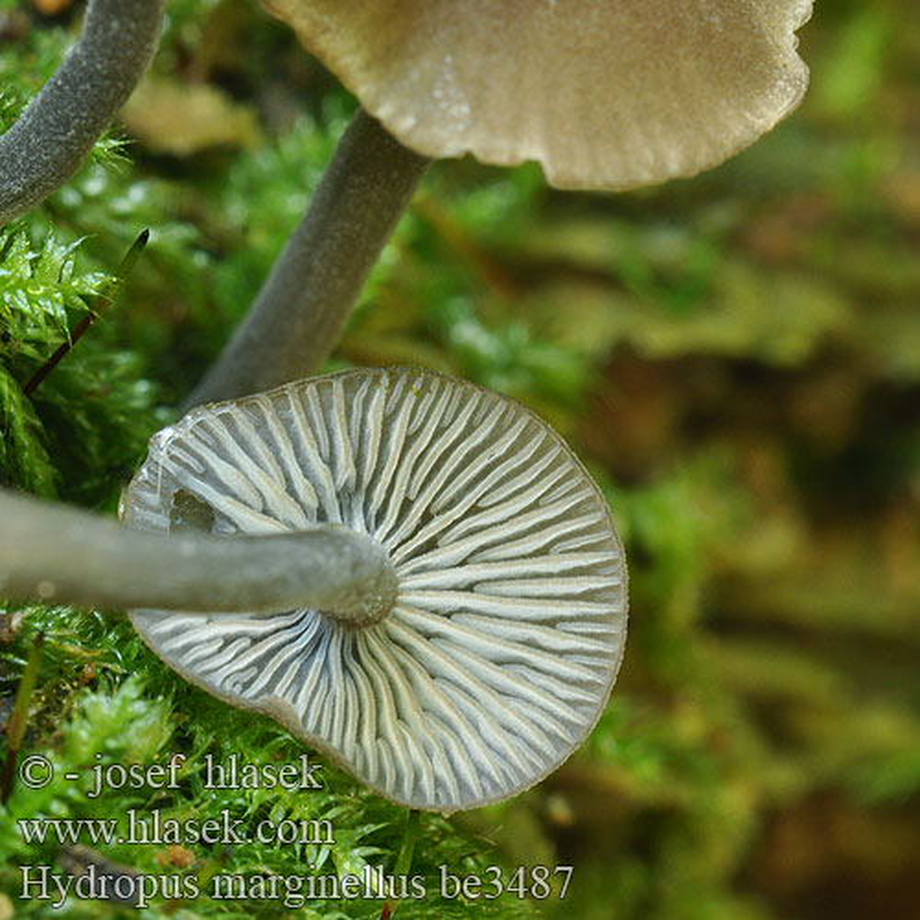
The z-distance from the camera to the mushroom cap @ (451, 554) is 53 millimetres.
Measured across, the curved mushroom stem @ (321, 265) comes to 3 millimetres.
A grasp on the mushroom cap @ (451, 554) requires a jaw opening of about 17 millimetres.
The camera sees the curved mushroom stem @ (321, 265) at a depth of 57 millimetres.
